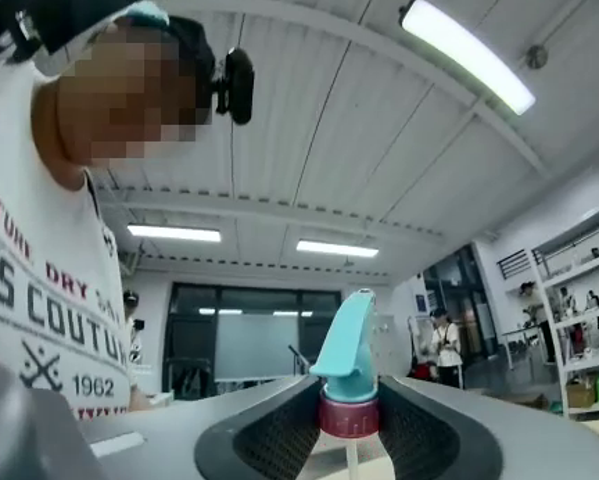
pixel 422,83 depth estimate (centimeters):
129.8
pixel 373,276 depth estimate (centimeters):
454.6
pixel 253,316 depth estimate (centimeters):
408.3
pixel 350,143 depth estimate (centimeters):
188.5
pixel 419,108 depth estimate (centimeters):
148.0
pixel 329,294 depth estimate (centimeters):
454.5
